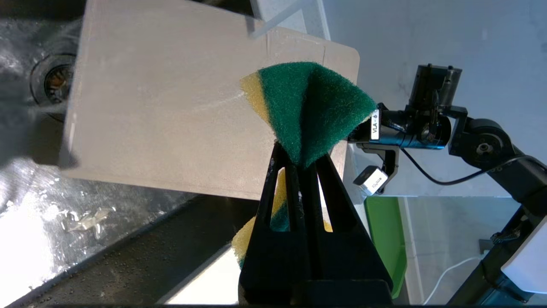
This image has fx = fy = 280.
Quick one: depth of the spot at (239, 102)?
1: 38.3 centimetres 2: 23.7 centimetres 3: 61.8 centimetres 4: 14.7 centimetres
1
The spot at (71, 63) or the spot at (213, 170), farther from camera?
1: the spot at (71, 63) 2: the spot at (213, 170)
1
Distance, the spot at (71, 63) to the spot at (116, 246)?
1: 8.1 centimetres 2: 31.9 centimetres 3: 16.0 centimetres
2
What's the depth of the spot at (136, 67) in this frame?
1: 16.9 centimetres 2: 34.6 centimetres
2
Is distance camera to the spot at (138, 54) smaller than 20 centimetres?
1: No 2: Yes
1
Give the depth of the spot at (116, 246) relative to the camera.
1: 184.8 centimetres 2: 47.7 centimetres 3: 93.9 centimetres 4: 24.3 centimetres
2
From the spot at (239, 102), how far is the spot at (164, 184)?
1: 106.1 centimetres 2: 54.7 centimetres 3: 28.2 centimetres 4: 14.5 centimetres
4
